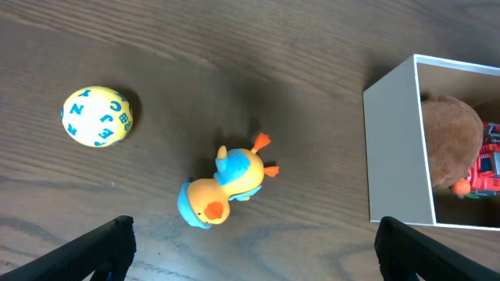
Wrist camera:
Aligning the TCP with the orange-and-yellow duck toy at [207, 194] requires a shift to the left.
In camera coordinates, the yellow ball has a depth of 247 mm.
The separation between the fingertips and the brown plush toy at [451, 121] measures 308 mm.
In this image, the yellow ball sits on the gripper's left.
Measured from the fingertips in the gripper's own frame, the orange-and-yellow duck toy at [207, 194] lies 45 mm to the left, 89 mm down and 135 mm forward.
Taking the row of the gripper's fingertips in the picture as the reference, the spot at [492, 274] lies below it.
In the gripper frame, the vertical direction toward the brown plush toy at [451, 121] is down.
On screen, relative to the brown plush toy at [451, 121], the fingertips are lower.
